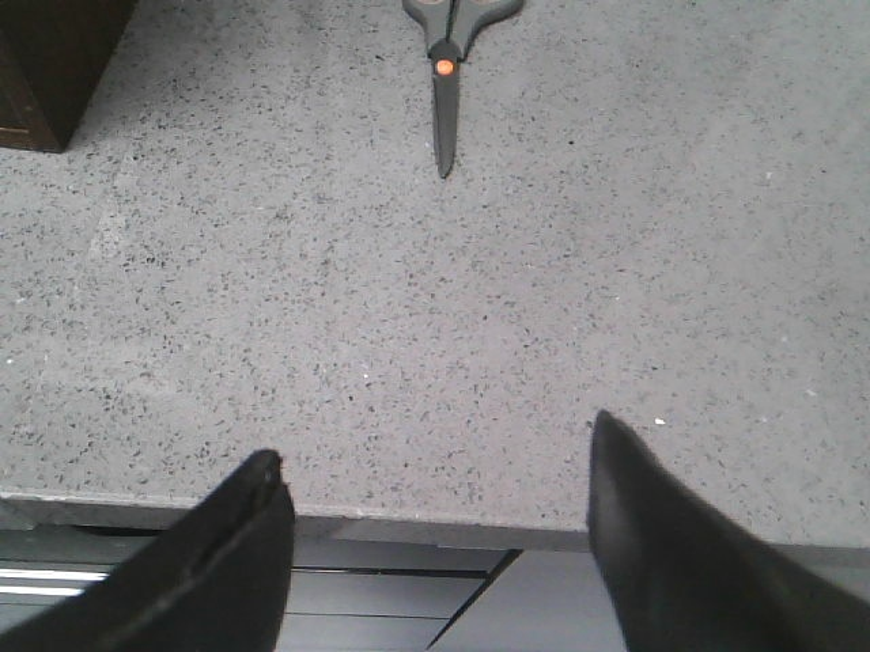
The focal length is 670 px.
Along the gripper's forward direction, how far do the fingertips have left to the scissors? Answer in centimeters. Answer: 35.5 centimetres
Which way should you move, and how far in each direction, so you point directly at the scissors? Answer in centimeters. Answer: right: 0.8 centimetres / up: 9.1 centimetres
